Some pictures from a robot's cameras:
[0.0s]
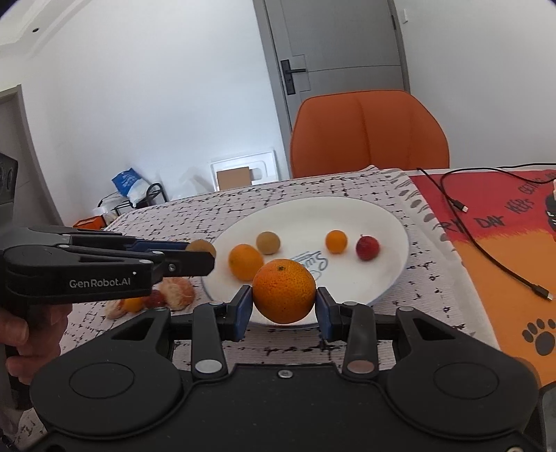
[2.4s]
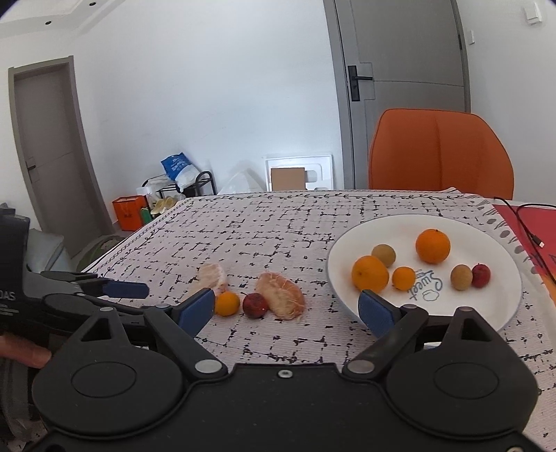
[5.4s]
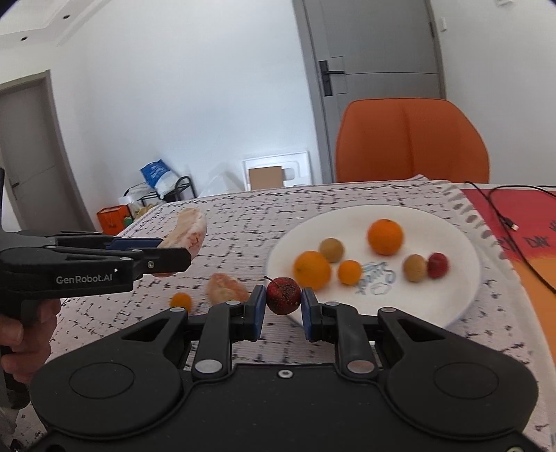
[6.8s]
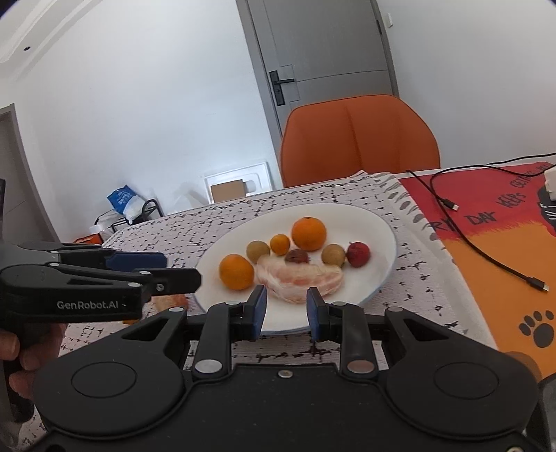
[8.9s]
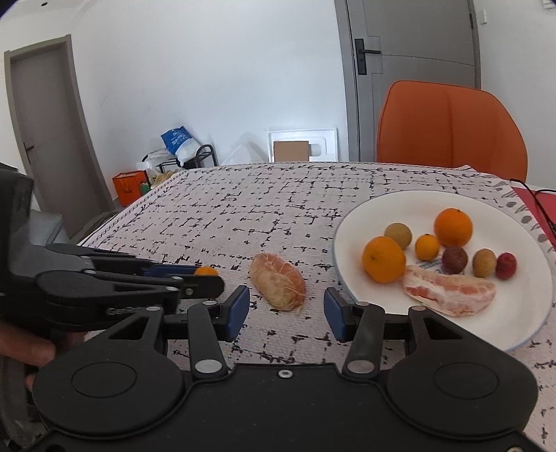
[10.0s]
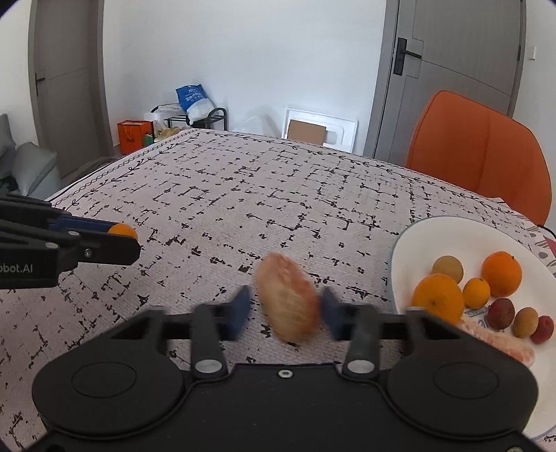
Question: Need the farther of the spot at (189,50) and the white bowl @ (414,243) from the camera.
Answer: the spot at (189,50)

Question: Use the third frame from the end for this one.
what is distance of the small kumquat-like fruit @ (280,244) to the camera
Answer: 0.29m

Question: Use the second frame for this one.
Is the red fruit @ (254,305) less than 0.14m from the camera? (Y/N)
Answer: N

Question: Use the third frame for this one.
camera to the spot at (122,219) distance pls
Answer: 2.11m

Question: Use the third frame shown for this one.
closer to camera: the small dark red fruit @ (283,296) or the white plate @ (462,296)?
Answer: the small dark red fruit

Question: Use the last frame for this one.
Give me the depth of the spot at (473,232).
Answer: 0.20m

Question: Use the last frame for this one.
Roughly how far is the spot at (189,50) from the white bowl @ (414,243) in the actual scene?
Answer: 2.11m

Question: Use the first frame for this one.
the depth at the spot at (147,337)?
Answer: 0.07m

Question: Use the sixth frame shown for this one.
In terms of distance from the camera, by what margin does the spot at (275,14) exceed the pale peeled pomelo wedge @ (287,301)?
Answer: 1.10m

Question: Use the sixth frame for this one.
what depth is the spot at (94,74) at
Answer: 1.63m

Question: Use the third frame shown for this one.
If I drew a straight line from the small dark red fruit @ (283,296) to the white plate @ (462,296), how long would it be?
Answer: 0.15m

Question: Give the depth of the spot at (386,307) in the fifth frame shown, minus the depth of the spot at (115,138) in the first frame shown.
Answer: -1.53m

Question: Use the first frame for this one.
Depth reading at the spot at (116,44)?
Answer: 1.29m

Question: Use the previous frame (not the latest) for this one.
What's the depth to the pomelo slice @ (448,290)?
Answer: 0.16m

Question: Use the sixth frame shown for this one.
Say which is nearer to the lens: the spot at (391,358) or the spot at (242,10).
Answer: the spot at (391,358)

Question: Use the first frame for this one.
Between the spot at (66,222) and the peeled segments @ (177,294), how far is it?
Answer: 2.86m

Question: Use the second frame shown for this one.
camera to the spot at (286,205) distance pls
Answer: 0.48m

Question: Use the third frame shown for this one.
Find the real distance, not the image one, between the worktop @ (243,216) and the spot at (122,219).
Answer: 2.22m

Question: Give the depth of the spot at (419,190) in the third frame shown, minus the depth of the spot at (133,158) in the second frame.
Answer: -1.71m

